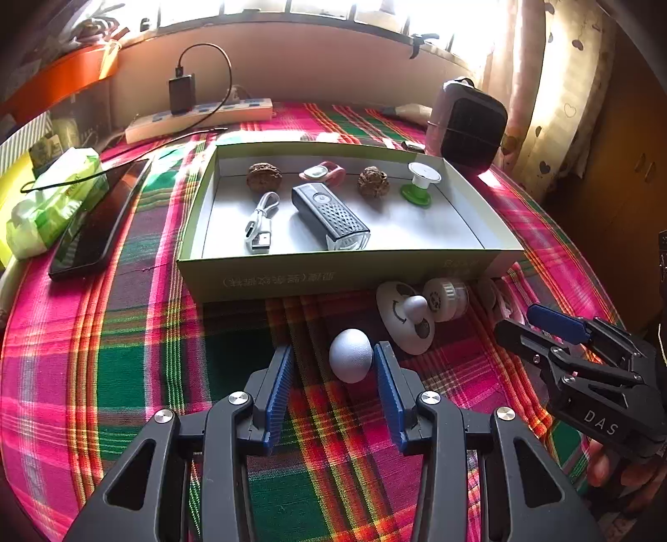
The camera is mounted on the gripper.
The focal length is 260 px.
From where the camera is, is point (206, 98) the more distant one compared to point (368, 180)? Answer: Yes.
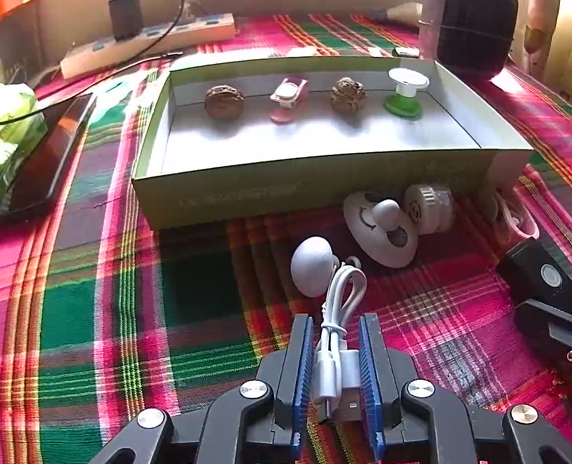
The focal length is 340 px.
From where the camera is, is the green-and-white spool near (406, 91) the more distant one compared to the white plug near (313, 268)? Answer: Yes.
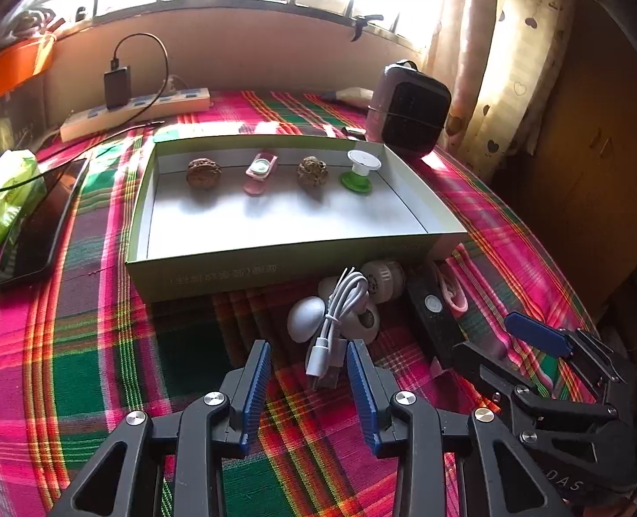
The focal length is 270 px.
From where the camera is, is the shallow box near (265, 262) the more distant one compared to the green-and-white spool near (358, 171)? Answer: No.
